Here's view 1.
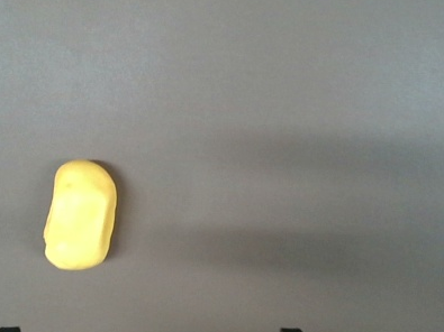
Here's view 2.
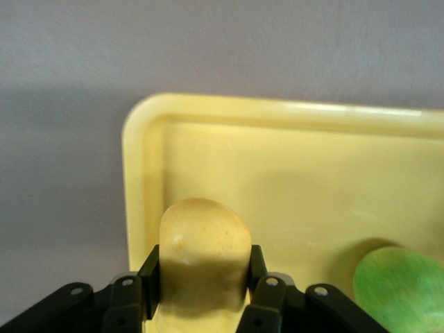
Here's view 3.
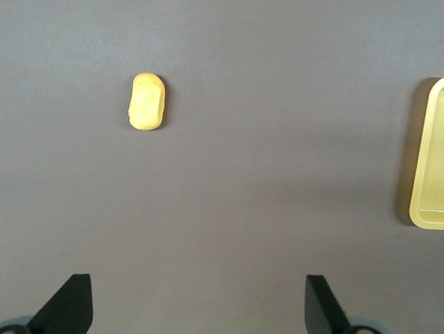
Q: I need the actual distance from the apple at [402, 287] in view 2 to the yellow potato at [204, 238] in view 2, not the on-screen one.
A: roughly 0.181m
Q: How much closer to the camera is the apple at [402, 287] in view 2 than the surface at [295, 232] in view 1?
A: 0.178m
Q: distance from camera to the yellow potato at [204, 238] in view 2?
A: roughly 0.125m
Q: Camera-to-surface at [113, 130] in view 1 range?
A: roughly 0.369m
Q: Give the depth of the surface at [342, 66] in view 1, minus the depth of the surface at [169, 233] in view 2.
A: 0.242m
